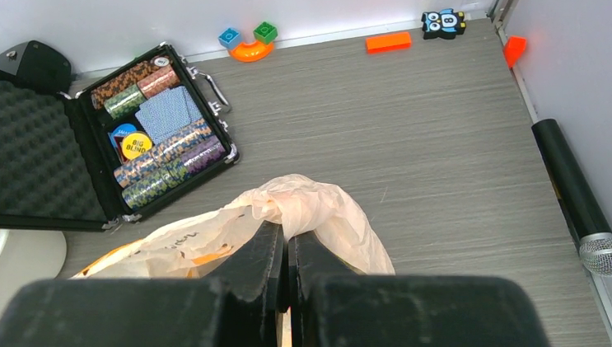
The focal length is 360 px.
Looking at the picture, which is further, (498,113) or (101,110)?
(101,110)

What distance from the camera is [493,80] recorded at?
0.601 m

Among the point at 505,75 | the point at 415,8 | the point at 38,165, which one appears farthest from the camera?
the point at 415,8

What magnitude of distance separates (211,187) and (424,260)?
345mm

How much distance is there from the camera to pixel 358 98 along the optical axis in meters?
0.616

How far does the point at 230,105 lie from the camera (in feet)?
2.090

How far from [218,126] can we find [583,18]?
53.6 centimetres

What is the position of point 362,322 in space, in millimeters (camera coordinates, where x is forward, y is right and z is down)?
(32, 5, 13)

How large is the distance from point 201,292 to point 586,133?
62.0cm

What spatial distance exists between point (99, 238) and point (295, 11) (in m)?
0.519

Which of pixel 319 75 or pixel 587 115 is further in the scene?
pixel 319 75

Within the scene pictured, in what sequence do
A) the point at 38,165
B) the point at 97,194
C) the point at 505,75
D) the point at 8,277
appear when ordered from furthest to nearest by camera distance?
the point at 505,75
the point at 97,194
the point at 38,165
the point at 8,277

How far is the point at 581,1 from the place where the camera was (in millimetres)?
486

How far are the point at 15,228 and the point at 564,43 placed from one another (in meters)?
0.776

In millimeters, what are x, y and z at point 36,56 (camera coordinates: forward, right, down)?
(636, -498, -216)

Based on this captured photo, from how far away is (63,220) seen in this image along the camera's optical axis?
46.0 cm

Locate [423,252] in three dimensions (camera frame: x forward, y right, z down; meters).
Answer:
(0.502, 0.165, 0.111)

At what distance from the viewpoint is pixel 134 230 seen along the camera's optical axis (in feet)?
1.852

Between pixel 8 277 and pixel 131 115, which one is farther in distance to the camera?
pixel 131 115

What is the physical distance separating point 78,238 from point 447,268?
1.889 feet

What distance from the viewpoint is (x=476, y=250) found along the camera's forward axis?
495mm

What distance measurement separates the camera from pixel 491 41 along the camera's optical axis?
63.3cm

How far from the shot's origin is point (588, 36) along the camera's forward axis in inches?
18.93
